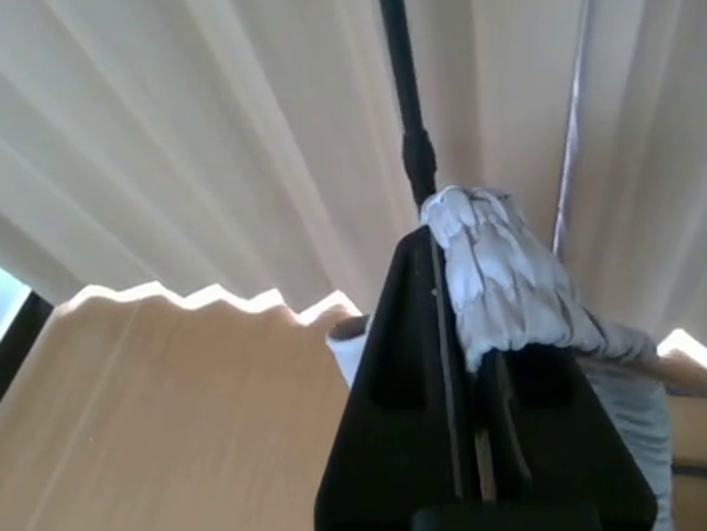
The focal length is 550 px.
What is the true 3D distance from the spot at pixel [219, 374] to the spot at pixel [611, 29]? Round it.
117 cm
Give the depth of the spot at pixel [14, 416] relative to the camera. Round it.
147 cm
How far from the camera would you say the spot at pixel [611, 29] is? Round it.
48 cm
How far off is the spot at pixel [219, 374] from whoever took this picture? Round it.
138 cm
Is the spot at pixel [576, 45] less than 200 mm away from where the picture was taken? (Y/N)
N
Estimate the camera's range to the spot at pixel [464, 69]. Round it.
65 cm
